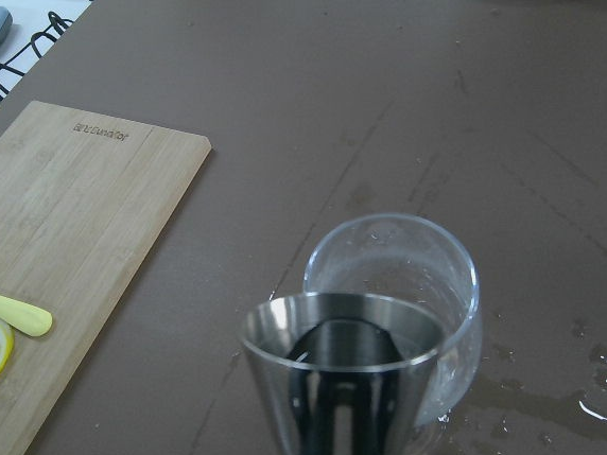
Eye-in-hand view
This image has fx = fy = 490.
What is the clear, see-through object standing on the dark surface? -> A drinking glass
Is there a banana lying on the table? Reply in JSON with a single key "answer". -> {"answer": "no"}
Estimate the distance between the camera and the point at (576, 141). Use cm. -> Approximately 43.5 centimeters.
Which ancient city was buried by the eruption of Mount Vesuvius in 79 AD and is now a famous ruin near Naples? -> The city was Pompeii.
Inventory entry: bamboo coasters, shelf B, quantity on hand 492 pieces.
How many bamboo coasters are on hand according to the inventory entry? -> There are 492 pieces of bamboo coasters on hand.
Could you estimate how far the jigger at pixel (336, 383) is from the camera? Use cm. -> 13.8 centimeters from the camera.
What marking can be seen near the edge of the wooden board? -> Dark printed or engraved lettering
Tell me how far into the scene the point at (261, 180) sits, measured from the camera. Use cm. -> Its depth is about 46.8 centimeters.
